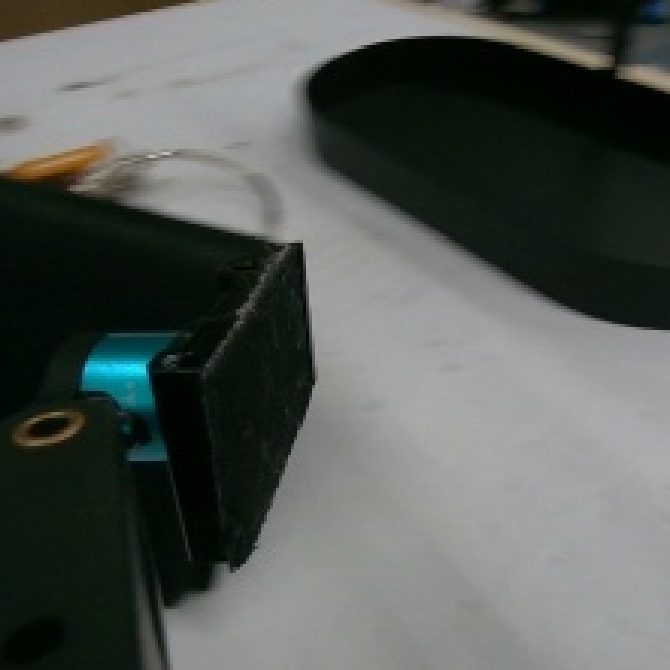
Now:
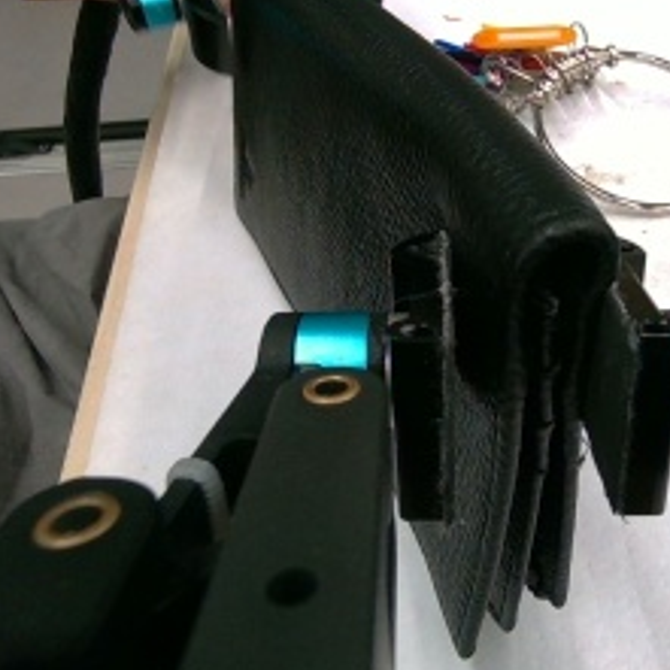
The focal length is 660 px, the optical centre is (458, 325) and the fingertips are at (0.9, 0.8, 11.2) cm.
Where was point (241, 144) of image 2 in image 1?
out of view
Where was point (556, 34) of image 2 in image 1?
[88, 154]
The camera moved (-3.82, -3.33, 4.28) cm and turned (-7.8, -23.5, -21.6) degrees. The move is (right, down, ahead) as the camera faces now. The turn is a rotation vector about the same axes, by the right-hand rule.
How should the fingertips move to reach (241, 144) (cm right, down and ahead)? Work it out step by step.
Match in image 1: out of view, so can't triangulate
Depth ≈ 21.7 cm
Right of the camera = (x − centre x) × depth ÷ focal length = (241 − 458) × 21.7 ÷ 660 = -7.1 cm
Down from the camera = (y − centre y) × depth ÷ focal length = (144 − 325) × 21.7 ÷ 660 = -6.0 cm
From the fingertips = (right, down, depth) − fingertips = (-7.1, -6.0, 21.7) − (0.9, 0.8, 11.2) = (-8.0, -6.8, 10.5) cm
Between the fingers? no
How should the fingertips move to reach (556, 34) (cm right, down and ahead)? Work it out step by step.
Match in image 1: (88, 154)
Lens distortion: small
With the camera's turn undone = (88, 154) rotated by (7.8, 23.5, 21.6) degrees = (472, 9)
Parallax in x = 472 − 556 = -84 px
Pixels from centre = 472 − 458 = 14 px
Depth = (focal length × move right − pixels from centre × move ahead) ÷ parallax = (660 × (-3.82) − 14 × 4.28) ÷ (-84) = (-2521.2 − 59.92) ÷ (-84) = -2581.12 ÷ (-84) = 30.7 cm
Right of the camera = (x − centre x) × depth ÷ focal length = (556 − 458) × 30.7 ÷ 660 = 4.6 cm
Down from the camera = (y − centre y) × depth ÷ focal length = (34 − 325) × 30.7 ÷ 660 = -13.5 cm
From the fingertips = (right, down, depth) − fingertips = (4.6, -13.5, 30.7) − (0.9, 0.8, 11.2) = (3.7, -14.3, 19.5) cm
Between the fingers? no
